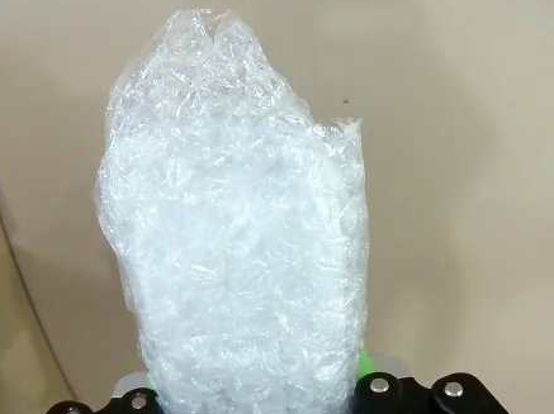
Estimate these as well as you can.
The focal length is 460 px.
**Question:** how far away is the point at (443, 307) from the camera in this shot
Measure in centimetres. Use a full sentence.
**Answer:** The distance from the camera to the point at (443, 307) is 19.2 cm.

**Question:** Estimate depth: the point at (122, 358). Measure in centimetres. Use a full sentence.
**Answer:** In camera coordinates, the point at (122, 358) has a depth of 20.6 cm.

**Question:** Along the viewing direction, how far away is the point at (29, 248), in centimetres? Use a full sentence.
**Answer:** The point at (29, 248) is at a depth of 18.9 cm.

